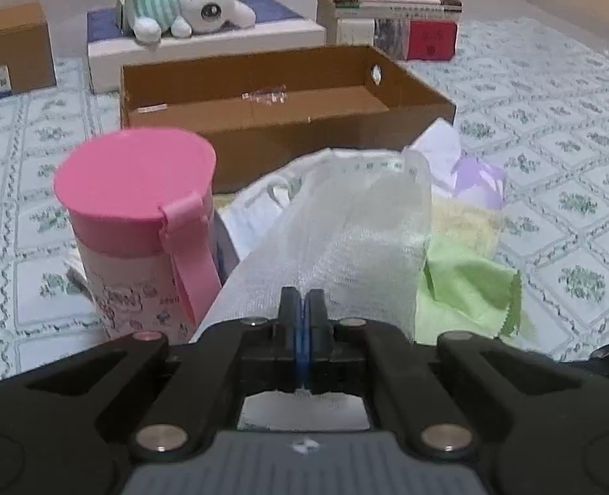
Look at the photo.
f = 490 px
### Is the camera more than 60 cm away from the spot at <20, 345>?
No.

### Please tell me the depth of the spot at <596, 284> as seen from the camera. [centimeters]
About 37.9 cm.

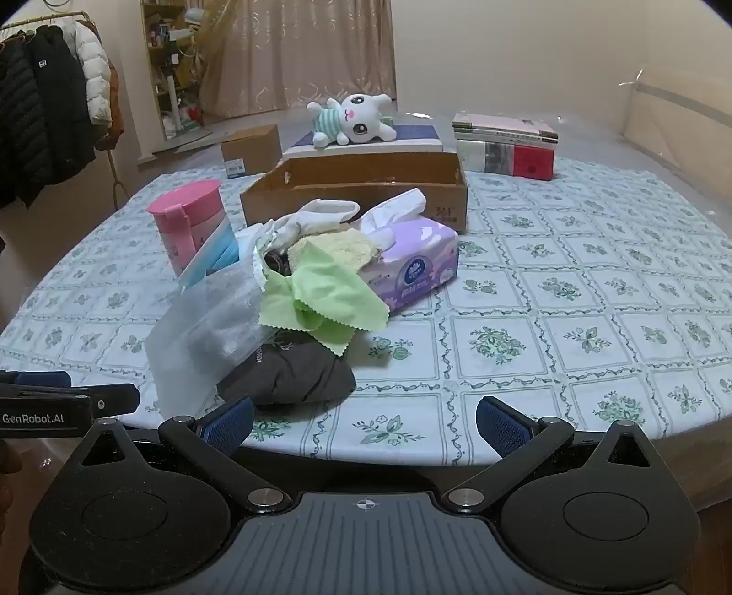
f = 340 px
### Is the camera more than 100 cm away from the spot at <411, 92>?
Yes.

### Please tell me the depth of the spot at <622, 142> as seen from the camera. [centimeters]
About 110.8 cm.

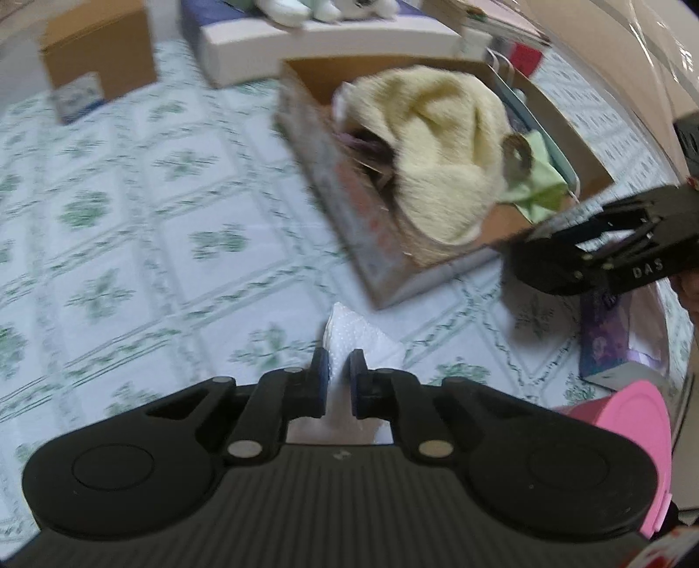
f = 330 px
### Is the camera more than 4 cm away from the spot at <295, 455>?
Yes.

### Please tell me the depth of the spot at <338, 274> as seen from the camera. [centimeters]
About 22.3 cm.

